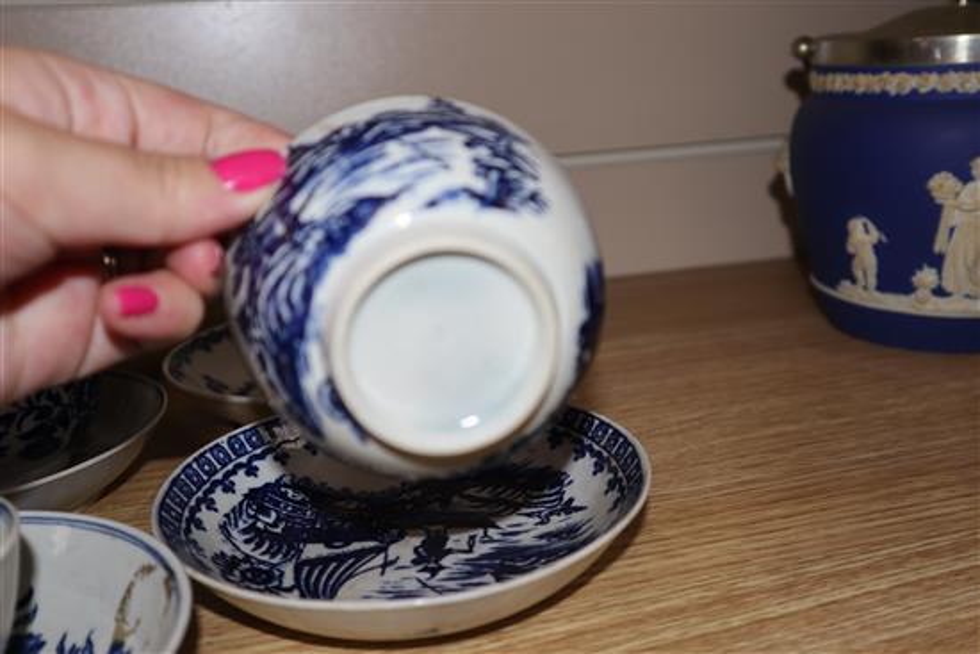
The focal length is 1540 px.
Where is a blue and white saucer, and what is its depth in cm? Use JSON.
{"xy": [398, 530], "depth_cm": 39.6}
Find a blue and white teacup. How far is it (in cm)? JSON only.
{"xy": [419, 286], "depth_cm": 32.0}
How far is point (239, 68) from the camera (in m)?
0.583
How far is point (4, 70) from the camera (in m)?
0.362
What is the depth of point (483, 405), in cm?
32.4
